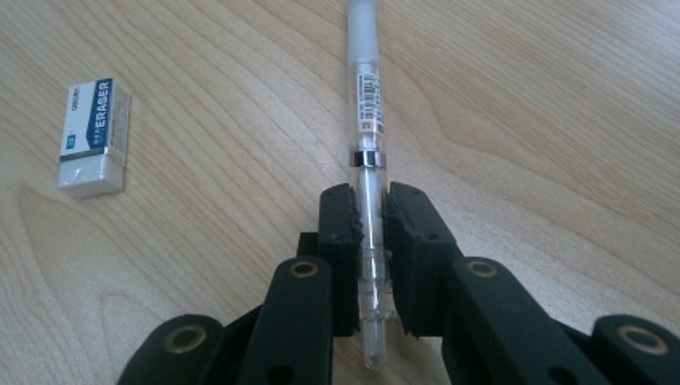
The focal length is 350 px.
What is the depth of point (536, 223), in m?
0.111
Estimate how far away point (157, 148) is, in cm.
13.2
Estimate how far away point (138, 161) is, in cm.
13.1
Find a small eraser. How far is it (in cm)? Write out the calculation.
Position in the image: (98, 106)
Endpoints: (89, 197), (98, 80)
Span in pixels = √((98 − 89)² + (197 − 80)²) = 117 px
Real span ≈ 4.5 cm
Distance from the camera = focal length × real span ÷ span in pixels = 350 × 4.5 ÷ 117 = 13.5 cm
